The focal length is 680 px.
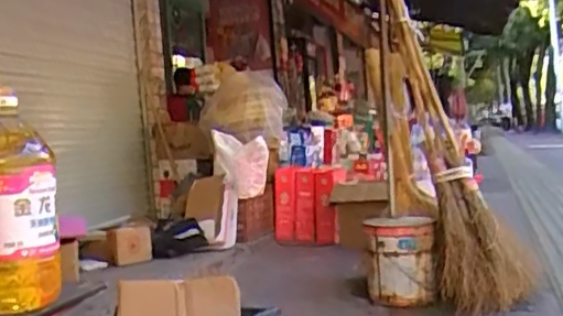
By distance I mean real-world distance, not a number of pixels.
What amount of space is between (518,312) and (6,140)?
1.98 m

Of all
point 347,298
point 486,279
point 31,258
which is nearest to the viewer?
point 31,258

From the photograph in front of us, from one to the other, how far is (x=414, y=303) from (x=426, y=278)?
0.434 feet

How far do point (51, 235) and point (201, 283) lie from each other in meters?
0.48

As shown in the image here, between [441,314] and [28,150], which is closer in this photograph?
[28,150]

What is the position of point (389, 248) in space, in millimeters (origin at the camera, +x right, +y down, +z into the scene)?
(421, 353, 2684)

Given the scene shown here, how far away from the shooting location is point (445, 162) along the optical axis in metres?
2.92

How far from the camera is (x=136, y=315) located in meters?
1.47

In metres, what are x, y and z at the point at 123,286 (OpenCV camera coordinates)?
(-0.343, 0.281, 1.476)

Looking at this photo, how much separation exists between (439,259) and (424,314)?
0.22m

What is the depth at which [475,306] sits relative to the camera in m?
2.52

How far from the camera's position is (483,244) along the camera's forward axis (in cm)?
250.2

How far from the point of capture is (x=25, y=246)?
106.0 centimetres

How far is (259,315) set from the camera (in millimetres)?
1493

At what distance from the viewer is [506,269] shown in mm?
2529

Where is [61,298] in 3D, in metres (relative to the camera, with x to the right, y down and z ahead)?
(-0.372, 0.238, 1.140)

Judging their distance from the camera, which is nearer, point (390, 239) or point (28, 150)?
point (28, 150)

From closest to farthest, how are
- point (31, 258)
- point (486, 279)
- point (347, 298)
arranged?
point (31, 258)
point (486, 279)
point (347, 298)

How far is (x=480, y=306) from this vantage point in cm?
251.9

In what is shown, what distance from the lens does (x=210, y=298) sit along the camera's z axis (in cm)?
150.7

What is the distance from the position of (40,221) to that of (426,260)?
6.000ft

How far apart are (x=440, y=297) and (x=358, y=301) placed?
0.34 m

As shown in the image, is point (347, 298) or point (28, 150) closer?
point (28, 150)
